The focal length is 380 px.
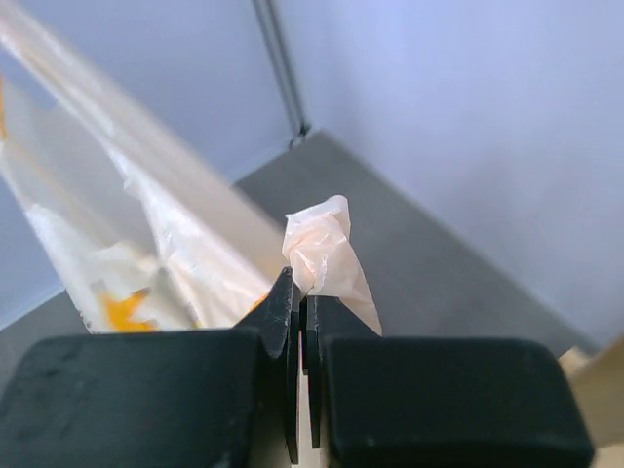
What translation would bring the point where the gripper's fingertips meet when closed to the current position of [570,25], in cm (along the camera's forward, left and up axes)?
(9.5, -16.9, 15.2)

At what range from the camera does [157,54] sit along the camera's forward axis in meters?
0.53

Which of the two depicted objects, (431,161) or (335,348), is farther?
(431,161)

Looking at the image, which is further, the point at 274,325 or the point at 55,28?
the point at 55,28

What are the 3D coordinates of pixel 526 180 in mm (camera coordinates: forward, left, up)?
(350, -197, 49)

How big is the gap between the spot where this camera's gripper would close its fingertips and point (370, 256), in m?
0.37

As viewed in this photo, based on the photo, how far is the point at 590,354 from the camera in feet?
1.27

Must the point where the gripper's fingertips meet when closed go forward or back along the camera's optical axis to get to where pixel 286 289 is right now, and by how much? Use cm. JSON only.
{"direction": "back", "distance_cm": 3.2}

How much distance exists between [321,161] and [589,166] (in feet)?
1.34

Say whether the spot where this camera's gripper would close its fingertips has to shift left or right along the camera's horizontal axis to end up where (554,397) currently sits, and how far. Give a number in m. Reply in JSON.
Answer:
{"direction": "right", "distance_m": 0.023}

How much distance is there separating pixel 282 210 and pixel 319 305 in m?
0.50

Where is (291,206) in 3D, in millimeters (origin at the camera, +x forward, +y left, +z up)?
(595, 35, 43)

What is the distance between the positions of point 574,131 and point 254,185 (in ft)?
1.52

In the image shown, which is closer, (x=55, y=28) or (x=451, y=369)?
(x=451, y=369)

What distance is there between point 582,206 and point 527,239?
0.09 m

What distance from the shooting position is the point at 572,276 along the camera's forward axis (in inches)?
14.57

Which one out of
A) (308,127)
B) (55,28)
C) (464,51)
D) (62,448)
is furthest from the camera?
(308,127)

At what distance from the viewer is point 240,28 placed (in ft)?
1.87

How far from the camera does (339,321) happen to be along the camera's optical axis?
3.62 inches

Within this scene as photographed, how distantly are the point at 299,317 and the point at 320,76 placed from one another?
0.55 meters

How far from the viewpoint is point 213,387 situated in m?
0.03

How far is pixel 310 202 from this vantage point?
590 millimetres

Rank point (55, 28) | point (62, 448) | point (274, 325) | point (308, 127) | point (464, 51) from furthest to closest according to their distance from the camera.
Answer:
point (308, 127), point (55, 28), point (464, 51), point (274, 325), point (62, 448)

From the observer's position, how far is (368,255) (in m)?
0.51

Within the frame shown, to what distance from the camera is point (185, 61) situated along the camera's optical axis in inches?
21.97

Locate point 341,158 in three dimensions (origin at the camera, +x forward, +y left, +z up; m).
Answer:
(0.632, -0.047, 0.124)

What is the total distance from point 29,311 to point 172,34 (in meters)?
0.47
